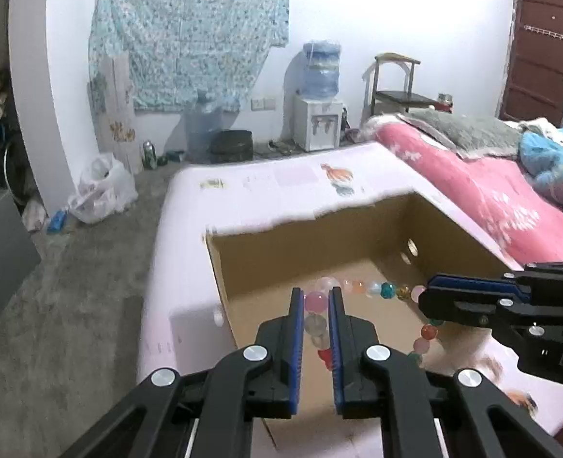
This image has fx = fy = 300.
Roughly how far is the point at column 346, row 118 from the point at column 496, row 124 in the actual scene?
141 cm.
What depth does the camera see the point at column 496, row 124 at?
82 cm.
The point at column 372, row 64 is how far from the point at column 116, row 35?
183 cm.
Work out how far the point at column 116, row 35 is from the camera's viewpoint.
138 cm.
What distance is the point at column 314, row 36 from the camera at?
171 cm.
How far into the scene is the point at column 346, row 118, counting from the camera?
212 cm.
